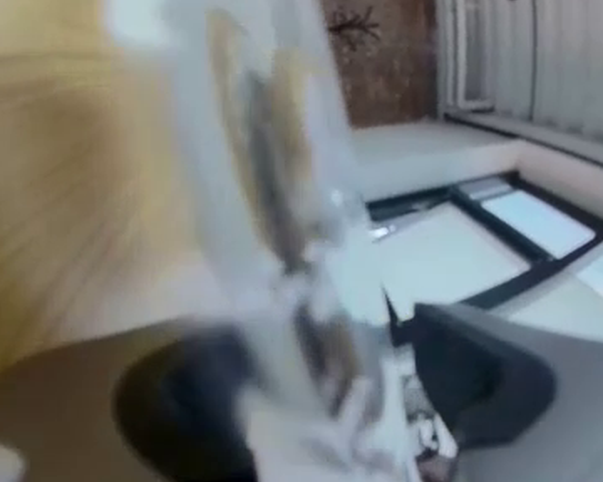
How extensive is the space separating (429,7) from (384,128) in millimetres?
1394

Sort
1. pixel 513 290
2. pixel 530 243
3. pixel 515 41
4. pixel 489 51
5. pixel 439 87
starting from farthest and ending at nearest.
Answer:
pixel 439 87 → pixel 489 51 → pixel 515 41 → pixel 530 243 → pixel 513 290

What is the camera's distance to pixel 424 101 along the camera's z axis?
2188 mm

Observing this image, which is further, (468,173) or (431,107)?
(431,107)

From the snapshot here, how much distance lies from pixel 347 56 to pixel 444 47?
1.028 meters

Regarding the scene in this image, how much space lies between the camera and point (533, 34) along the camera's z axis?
1.025m

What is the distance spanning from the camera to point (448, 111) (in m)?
2.114

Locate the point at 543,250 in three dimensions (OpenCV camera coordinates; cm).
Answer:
(115.4, 11.1, 91.0)

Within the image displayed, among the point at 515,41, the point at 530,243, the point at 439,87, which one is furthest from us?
the point at 439,87

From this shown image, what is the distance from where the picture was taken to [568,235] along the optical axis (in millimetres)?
1047

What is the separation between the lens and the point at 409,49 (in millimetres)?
1857

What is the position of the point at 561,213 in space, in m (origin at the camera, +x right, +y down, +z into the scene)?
(1.732, -0.085, 1.166)

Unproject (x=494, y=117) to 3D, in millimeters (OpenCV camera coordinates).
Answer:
(1761, -1059, 1686)

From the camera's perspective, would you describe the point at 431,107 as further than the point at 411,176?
Yes

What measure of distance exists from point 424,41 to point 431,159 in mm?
1575

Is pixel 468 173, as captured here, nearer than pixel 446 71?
Yes

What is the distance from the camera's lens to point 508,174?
1.556 metres

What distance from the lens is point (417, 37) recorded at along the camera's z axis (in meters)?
1.785

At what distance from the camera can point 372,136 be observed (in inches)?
77.60

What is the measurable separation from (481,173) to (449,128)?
0.750 metres

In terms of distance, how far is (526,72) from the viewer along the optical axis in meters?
1.268

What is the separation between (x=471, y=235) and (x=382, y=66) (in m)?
1.818

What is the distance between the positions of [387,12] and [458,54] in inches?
31.47
